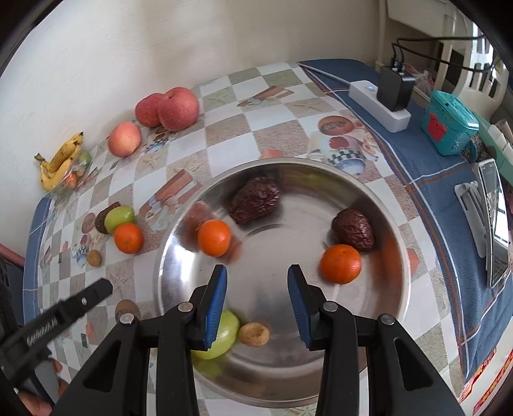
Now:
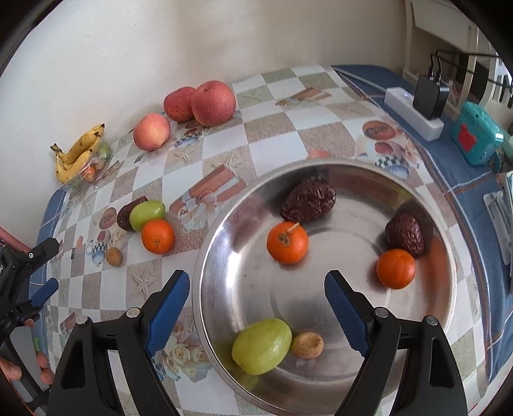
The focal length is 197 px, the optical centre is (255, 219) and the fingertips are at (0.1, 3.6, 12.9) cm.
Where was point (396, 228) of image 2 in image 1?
[339, 224]
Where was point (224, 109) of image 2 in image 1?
[187, 115]
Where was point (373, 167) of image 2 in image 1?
[319, 164]
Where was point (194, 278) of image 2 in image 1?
[155, 274]
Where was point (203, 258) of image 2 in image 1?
[160, 257]
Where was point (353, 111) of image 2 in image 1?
[311, 108]
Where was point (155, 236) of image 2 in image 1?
[125, 238]
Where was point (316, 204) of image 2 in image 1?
[258, 203]
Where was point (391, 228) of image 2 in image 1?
[335, 224]
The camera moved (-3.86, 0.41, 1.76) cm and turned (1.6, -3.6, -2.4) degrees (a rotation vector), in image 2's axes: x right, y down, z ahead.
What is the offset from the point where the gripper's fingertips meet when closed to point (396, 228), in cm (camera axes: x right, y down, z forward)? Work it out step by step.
Match in image 1: (339, 224)
Lens distortion: too large to triangulate
Depth by eye ≈ 14.0 cm
Right of the camera ≈ 12.2 cm
Down from the camera ≈ 0.8 cm
Offset = (right, down, depth) − fingertips = (12.2, 0.8, 14.0) − (0.1, 3.6, 12.9) = (12.1, -2.8, 1.1) cm
If I closed now, would that point be between the fingertips? no
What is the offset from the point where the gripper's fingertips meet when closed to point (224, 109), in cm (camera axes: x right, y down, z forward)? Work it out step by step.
Match in image 1: (187, 115)
Lens distortion: too large to triangulate
Depth by eye ≈ 27.3 cm
Right of the camera ≈ -4.8 cm
Down from the camera ≈ -17.4 cm
Offset = (right, down, depth) − fingertips = (-4.8, -17.4, 27.3) − (0.1, 3.6, 12.9) = (-4.9, -21.0, 14.4) cm
If I closed now, would that point be between the fingertips? no
